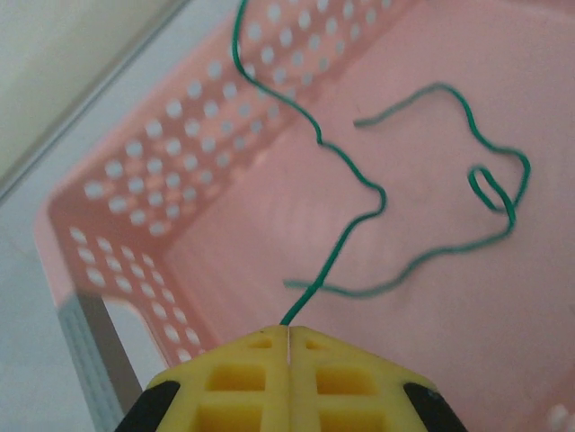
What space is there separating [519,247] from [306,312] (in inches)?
4.08

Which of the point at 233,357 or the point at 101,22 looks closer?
the point at 233,357

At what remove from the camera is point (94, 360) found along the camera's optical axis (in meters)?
0.119

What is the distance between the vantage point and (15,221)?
328mm

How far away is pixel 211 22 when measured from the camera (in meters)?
0.347

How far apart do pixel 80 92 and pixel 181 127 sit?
0.341 m

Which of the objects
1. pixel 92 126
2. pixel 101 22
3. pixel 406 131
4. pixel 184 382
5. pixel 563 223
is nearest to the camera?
pixel 184 382

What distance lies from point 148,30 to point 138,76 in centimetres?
13.3

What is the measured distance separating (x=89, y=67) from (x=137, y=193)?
0.338 meters

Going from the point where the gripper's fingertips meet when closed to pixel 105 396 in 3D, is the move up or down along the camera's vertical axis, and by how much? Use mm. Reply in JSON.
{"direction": "down", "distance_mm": 24}

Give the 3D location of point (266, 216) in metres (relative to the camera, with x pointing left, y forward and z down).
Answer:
(0.012, 0.214, 0.000)

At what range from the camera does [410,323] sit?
0.528 ft

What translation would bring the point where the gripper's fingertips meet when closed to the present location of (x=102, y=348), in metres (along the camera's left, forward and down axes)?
(0.066, 0.029, 0.013)

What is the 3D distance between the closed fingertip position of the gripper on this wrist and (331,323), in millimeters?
86

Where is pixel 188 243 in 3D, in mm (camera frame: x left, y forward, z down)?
(63, 226, 18)

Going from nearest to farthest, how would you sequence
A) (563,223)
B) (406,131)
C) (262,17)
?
(563,223)
(262,17)
(406,131)

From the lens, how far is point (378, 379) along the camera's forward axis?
65mm

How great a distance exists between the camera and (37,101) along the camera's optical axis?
416 mm

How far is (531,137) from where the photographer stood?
0.573 ft

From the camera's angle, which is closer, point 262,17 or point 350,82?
point 262,17

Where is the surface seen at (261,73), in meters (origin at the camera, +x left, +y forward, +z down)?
(0.013, 0.196, -0.079)

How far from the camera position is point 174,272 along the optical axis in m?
0.221

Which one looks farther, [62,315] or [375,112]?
[375,112]

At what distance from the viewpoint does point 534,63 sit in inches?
7.47

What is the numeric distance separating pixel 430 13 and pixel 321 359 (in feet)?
0.776

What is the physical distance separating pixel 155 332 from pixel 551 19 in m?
0.261

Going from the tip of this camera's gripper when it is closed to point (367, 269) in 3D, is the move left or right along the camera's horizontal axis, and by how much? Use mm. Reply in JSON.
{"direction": "right", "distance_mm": 40}
